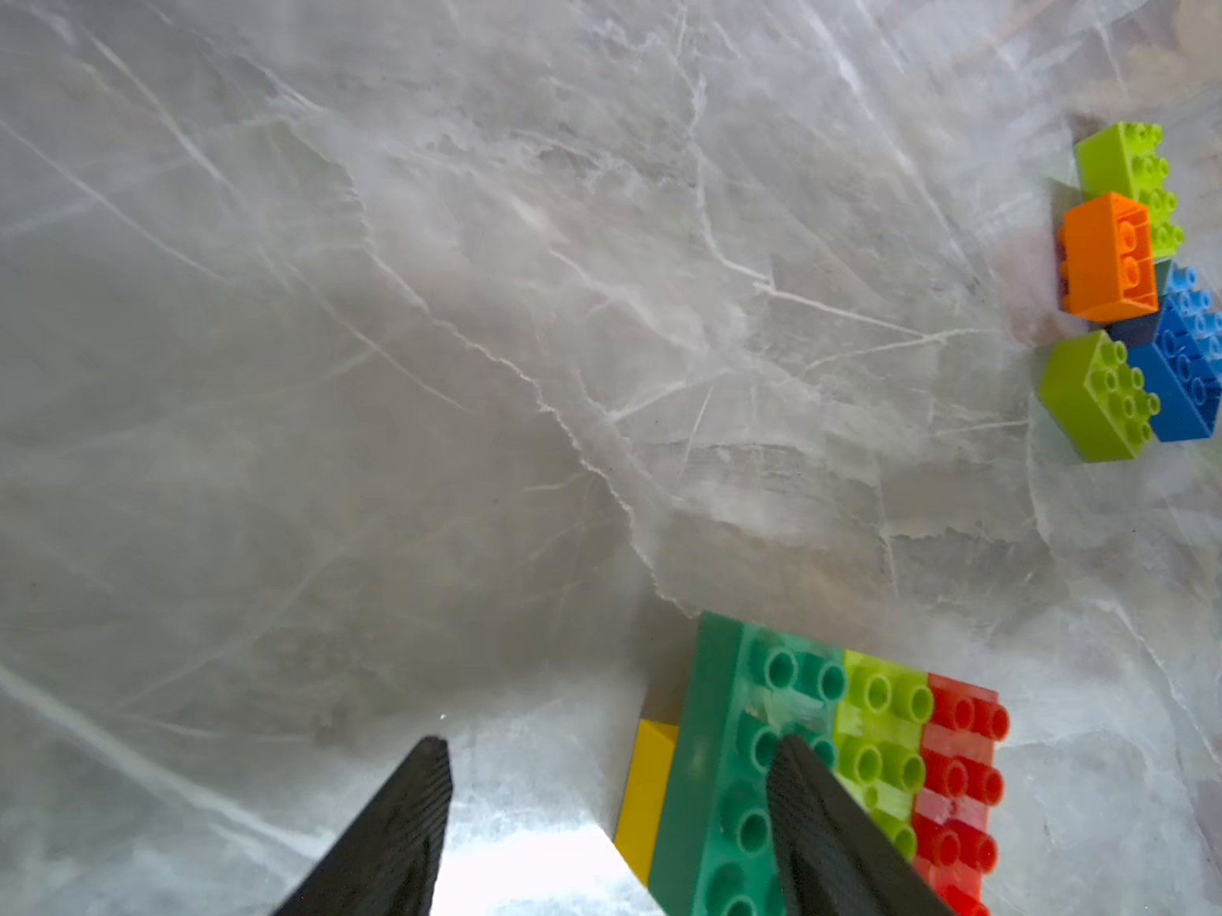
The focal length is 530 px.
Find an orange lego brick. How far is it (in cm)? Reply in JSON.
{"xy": [1105, 235], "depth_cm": 24.3}
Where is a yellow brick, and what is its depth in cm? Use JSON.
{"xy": [657, 736], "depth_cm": 14.1}
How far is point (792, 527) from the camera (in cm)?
18.0
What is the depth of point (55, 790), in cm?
10.2
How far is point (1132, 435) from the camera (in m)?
0.236
